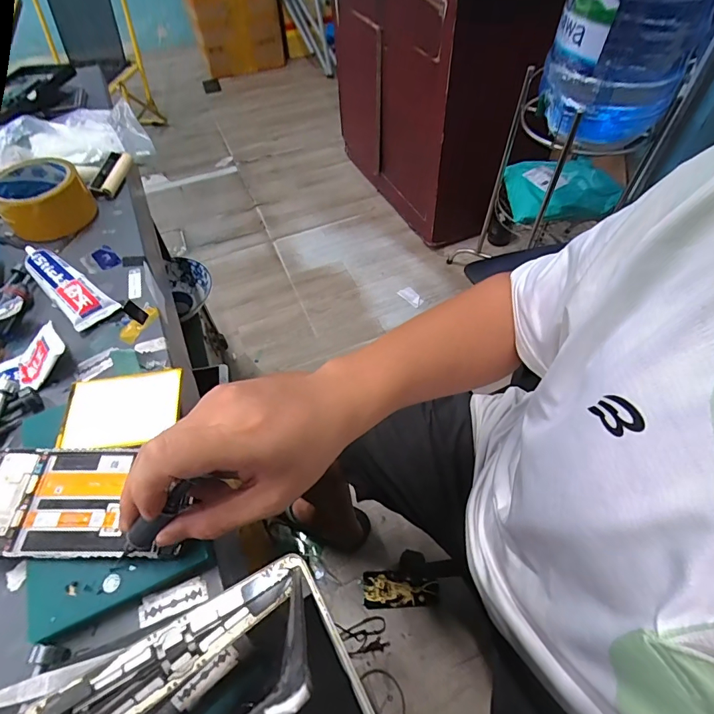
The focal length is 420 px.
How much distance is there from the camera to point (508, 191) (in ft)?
3.859

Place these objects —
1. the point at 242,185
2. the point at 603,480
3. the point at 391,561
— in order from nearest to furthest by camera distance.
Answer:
the point at 603,480
the point at 391,561
the point at 242,185

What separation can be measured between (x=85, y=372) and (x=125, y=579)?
0.648 feet

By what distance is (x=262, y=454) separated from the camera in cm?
23.4

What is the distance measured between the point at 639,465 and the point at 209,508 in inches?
9.31

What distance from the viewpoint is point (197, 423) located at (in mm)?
236

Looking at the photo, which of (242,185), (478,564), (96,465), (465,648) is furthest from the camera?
(242,185)

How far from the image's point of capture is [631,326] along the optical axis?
0.234 m

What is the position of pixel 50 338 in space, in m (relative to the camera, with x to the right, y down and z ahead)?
(-0.268, -0.016, 0.371)

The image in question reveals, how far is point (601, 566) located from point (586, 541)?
15mm

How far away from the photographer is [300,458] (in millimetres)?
258

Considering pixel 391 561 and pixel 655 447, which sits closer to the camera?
pixel 655 447

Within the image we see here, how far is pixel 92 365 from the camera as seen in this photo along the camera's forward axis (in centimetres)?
38.8

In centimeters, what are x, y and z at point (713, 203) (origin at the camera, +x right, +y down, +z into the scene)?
(16.4, -7.1, 19.6)

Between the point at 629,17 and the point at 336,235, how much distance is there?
3.377ft

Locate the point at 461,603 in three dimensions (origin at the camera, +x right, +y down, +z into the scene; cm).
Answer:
(21.7, 51.2, 88.0)

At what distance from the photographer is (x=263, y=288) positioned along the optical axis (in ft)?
4.794

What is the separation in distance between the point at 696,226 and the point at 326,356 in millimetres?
1033

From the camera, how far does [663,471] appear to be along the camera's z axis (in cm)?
20.5

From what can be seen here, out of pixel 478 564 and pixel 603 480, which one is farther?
pixel 478 564

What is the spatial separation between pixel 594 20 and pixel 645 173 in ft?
1.471

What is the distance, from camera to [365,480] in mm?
583
